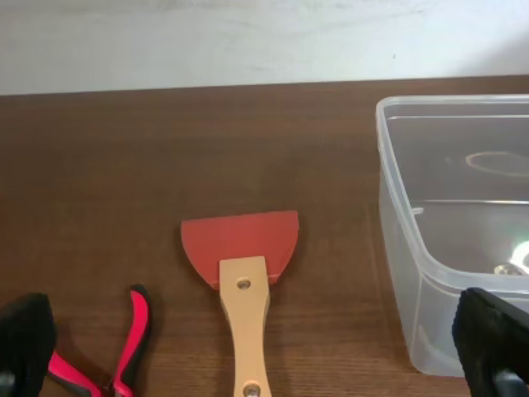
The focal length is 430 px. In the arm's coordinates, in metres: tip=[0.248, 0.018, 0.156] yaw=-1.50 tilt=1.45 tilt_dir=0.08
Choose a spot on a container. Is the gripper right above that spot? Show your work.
Container: pixel (527, 179)
Going straight down, the gripper lands: below the image
Error right in the image ≈ 0.212 m
Error up in the image ≈ 0.221 m
Image right, in the arm's axes = (cos(yaw), sin(yaw)) = (cos(-1.50), sin(-1.50)) = (0.071, -0.997)
Image up, in the arm's axes = (-sin(yaw), cos(yaw)) = (0.997, 0.071)
Move = error right * image right + error up * image up = 0.212 * (0.071, -0.997) + 0.221 * (0.997, 0.071) = (0.235, -0.196) m
Goal = tip + move = (0.248, 0.018) + (0.235, -0.196) = (0.483, -0.178) m
Length of the move = sqrt(0.235^2 + (-0.196)^2) = 0.306 m
Lined up (within 0.02 m)? 0.306 >= 0.02, so no
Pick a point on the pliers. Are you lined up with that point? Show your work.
Pliers: pixel (63, 371)
Going straight down, the gripper lands: below the image
Error right in the image ≈ -0.126 m
Error up in the image ≈ 0.081 m
Image right, in the arm's axes = (cos(yaw), sin(yaw)) = (cos(-1.50), sin(-1.50)) = (0.071, -0.997)
Image up, in the arm's axes = (-sin(yaw), cos(yaw)) = (0.997, 0.071)
Move = error right * image right + error up * image up = -0.126 * (0.071, -0.997) + 0.081 * (0.997, 0.071) = (0.072, 0.131) m
Goal = tip + move = (0.248, 0.018) + (0.072, 0.131) = (0.320, 0.149) m
Length of the move = sqrt(0.072^2 + 0.131^2) = 0.149 m
Lined up (within 0.02 m)? 0.149 >= 0.02, so no
